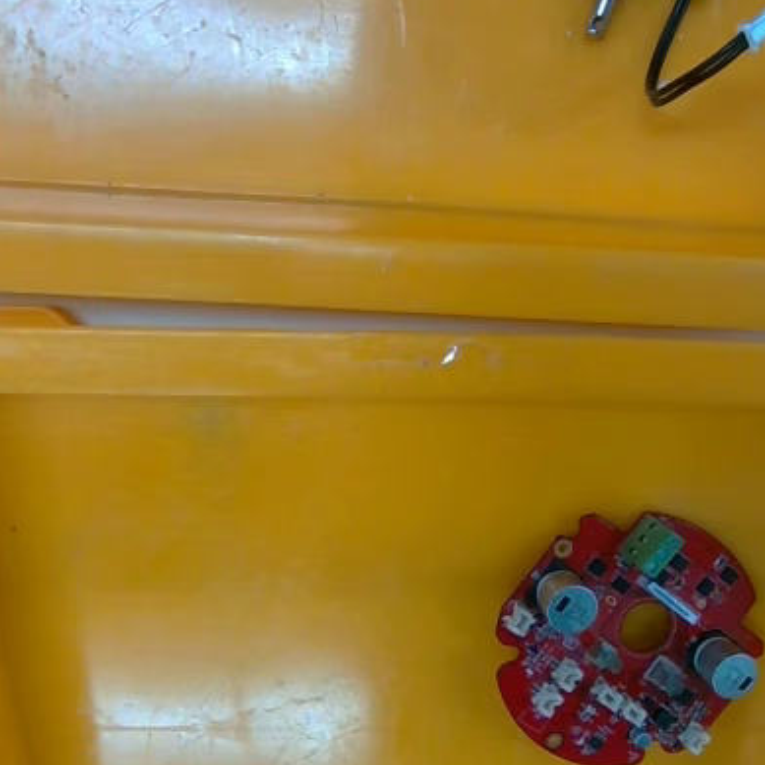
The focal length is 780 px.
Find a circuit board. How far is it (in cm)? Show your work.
Location: (573, 679)
Edge pixels: (498, 639), (758, 639)
Size in pixels = 758 - 498 = 260 px
Physical size ≈ 9.1 cm
Distance from the camera = focal length * physical size / size in pixels = 780 * 9.1 / 260 = 27.3 cm
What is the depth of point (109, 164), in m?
0.206
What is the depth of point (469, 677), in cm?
26.9
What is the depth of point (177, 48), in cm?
19.6
